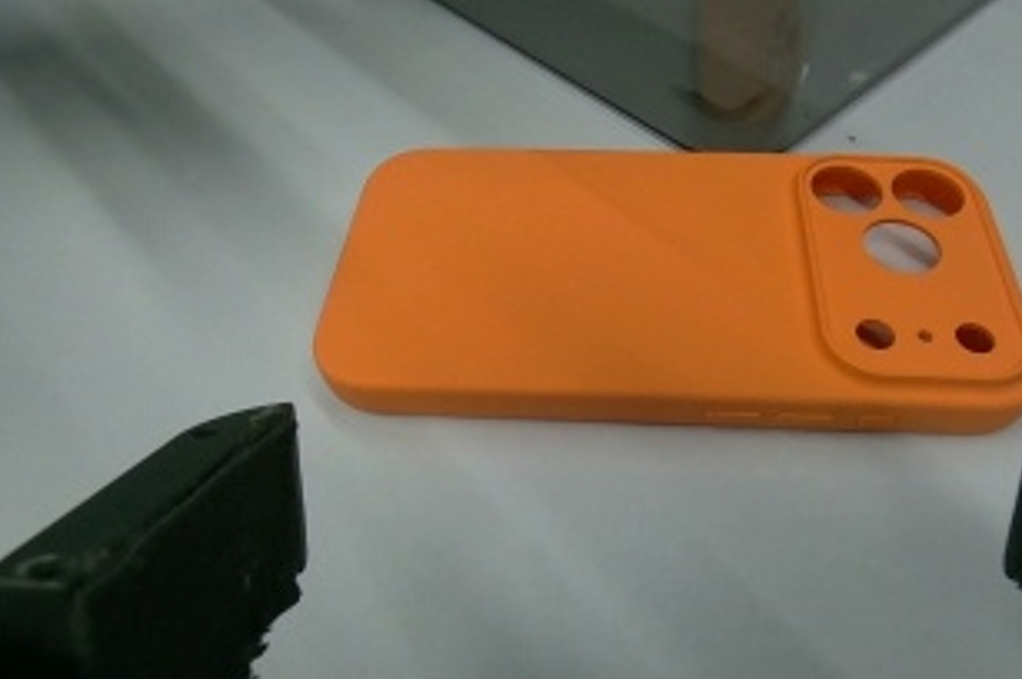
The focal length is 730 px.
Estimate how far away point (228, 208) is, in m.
0.19
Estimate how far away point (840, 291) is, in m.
0.15
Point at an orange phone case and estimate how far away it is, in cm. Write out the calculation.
Location: (574, 284)
Edge pixels: (335, 279), (1021, 297)
Apparent size = sqrt((1021 - 335)^2 + (297 - 279)^2) = 686 px
Physical size: about 14.8 cm
Distance = focal length * physical size / apparent size = 730 * 14.8 / 686 = 15.7 cm
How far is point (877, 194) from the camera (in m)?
0.17
